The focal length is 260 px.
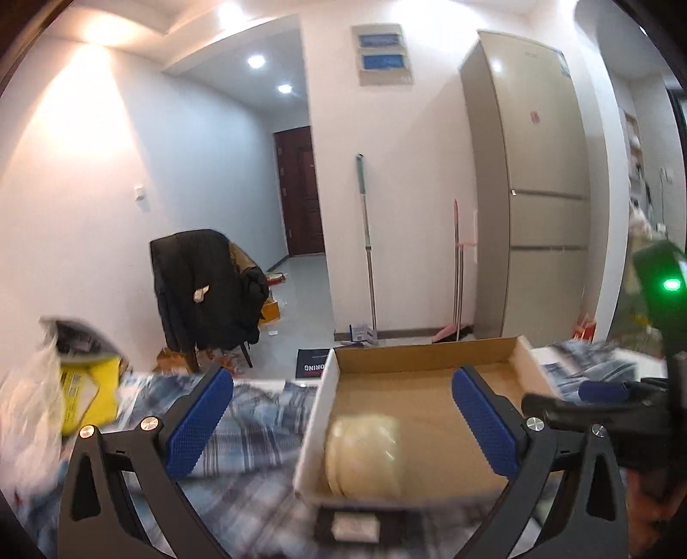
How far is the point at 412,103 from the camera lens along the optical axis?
1.22m

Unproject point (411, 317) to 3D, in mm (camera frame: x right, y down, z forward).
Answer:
(443, 177, 1677)

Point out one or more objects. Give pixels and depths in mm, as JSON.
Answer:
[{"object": "round tub", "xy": [364, 455], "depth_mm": 151}]

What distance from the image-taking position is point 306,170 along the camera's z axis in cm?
384.6

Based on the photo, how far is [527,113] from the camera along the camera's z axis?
2.429ft

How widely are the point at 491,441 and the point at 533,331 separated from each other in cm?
140.3

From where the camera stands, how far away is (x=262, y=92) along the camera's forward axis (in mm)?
2533

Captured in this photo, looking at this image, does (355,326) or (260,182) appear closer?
(355,326)

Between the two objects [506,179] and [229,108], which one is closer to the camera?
[506,179]

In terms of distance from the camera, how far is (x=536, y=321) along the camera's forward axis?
3.534ft

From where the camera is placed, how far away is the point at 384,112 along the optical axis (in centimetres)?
126.8

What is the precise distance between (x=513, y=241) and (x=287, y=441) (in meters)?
1.15

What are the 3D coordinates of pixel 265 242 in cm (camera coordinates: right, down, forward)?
(-110.5, -67.1, 357.1)

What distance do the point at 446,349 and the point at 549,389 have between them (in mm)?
135

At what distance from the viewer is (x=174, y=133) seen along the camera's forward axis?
1.62 metres

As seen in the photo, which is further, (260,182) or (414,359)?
(260,182)

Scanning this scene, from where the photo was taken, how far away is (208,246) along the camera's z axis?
1.20m

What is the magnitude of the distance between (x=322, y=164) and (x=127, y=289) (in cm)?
149.7
